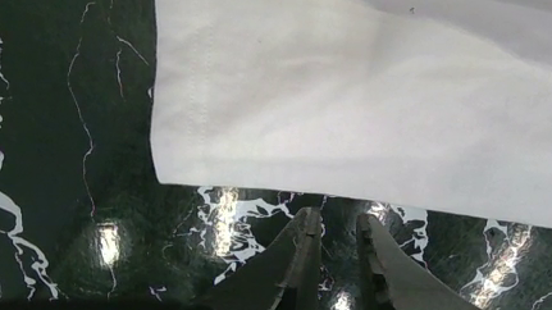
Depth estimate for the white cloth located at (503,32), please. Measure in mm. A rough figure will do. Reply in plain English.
The camera's distance to the white cloth located at (503,32) comes out to 184 mm.
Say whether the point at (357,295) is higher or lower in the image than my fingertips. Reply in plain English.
The point at (357,295) is lower in the image.
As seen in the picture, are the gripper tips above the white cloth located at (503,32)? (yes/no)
No.
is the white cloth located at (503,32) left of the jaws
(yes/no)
No
